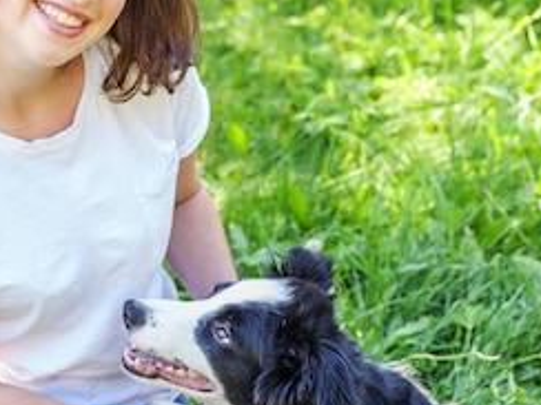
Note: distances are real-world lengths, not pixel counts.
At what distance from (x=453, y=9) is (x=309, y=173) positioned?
100cm

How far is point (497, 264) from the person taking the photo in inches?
145

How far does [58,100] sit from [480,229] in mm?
1480

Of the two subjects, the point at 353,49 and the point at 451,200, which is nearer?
the point at 451,200

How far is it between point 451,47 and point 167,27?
1.89 meters

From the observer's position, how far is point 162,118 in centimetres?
286

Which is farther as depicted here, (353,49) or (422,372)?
(353,49)

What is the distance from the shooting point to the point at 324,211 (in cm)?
391

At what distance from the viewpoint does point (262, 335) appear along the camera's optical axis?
9.06ft

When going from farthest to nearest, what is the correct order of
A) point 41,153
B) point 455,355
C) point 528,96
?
1. point 528,96
2. point 455,355
3. point 41,153

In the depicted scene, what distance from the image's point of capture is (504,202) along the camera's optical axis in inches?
153

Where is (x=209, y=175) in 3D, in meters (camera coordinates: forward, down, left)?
(4.13, -0.08, 0.18)

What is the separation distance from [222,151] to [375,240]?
660 millimetres

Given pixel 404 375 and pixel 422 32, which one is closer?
pixel 404 375

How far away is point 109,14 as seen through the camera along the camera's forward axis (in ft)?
8.39

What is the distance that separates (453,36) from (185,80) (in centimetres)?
182

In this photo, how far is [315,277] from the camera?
2927 mm

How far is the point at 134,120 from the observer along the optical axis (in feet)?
9.23

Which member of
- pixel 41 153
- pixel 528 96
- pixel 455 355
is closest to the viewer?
pixel 41 153

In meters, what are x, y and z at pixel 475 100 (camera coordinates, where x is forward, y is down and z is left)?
(4.26, -0.30, -0.59)

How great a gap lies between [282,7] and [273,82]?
1.70 ft

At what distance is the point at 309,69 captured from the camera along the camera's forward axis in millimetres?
4521

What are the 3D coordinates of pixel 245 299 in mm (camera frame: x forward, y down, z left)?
(2808, 191, 50)
